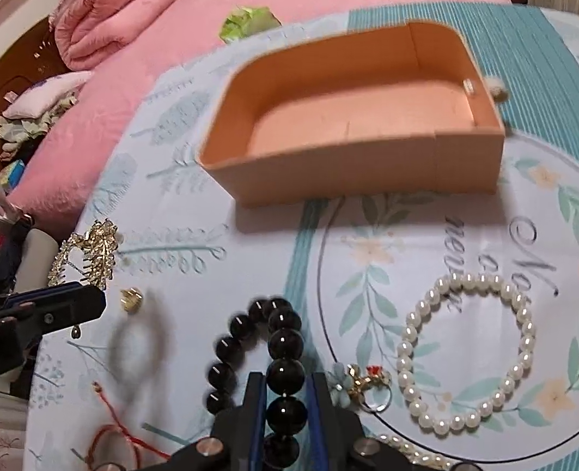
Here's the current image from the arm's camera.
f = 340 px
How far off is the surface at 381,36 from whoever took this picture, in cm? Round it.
About 22cm from the camera.

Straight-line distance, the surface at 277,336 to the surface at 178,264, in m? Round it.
I get 0.12m.

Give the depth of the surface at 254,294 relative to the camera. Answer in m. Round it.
About 0.20m.

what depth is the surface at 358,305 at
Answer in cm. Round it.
The camera is 17cm from the surface at 358,305.

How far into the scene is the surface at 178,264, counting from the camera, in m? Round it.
Roughly 0.24m from the viewpoint.

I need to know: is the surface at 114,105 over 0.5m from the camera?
yep

